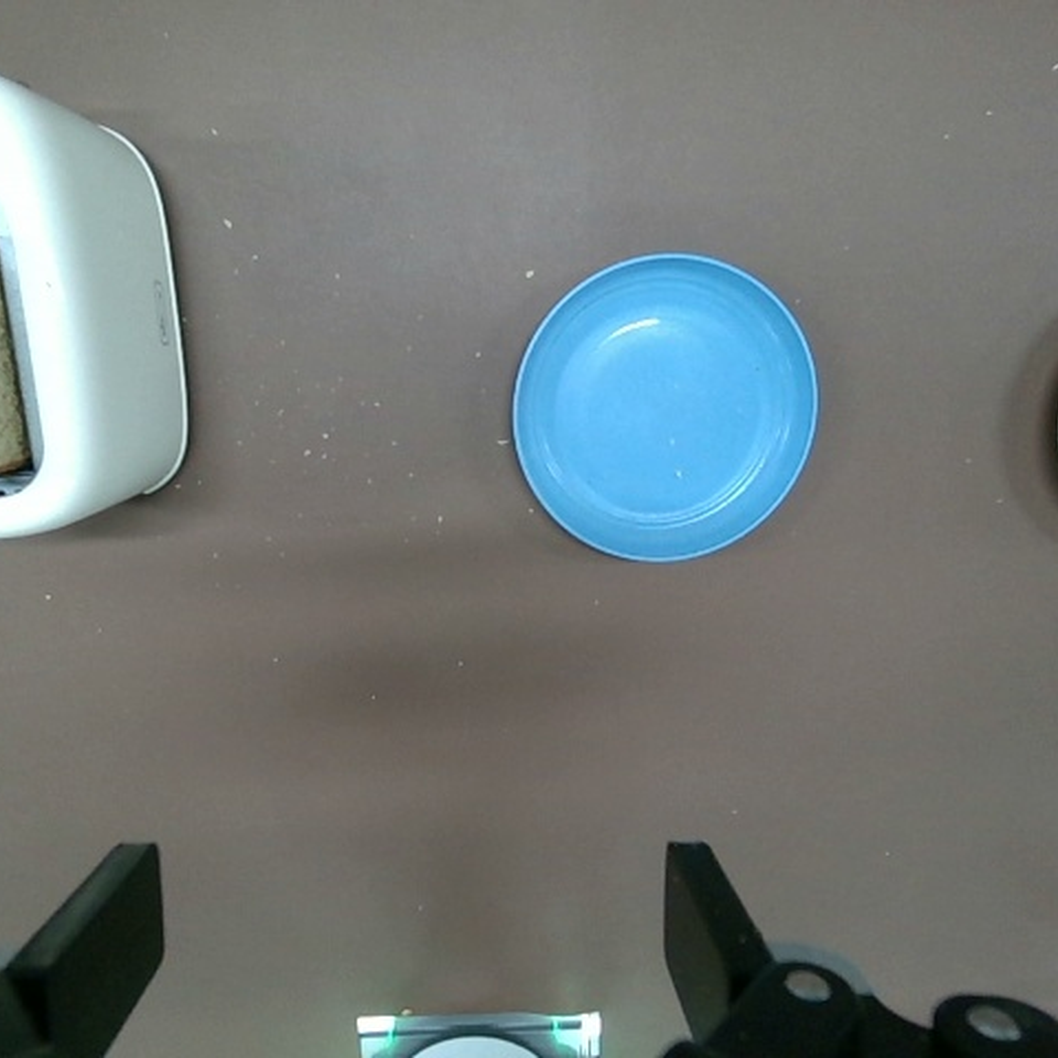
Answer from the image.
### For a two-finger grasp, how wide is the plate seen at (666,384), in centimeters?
I'd put it at 19.7 cm.

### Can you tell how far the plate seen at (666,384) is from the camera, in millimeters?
The camera is 564 mm from the plate seen at (666,384).

